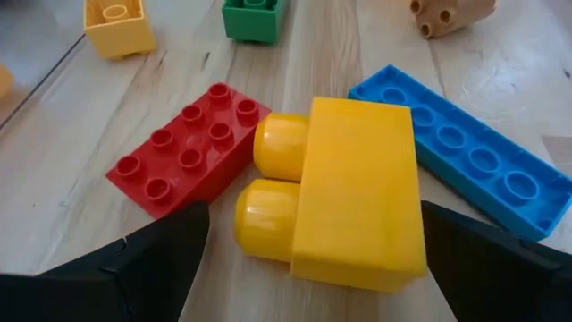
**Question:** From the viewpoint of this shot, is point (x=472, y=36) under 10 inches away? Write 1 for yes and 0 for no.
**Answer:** 1

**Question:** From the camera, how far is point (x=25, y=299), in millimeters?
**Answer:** 40 millimeters

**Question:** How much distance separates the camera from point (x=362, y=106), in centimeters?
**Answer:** 11.2 centimeters

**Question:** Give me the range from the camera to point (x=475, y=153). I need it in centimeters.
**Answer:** 12.3 centimeters

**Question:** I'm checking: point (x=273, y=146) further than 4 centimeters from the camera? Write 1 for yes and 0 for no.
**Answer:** 1

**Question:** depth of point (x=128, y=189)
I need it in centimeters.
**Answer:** 10.4 centimeters

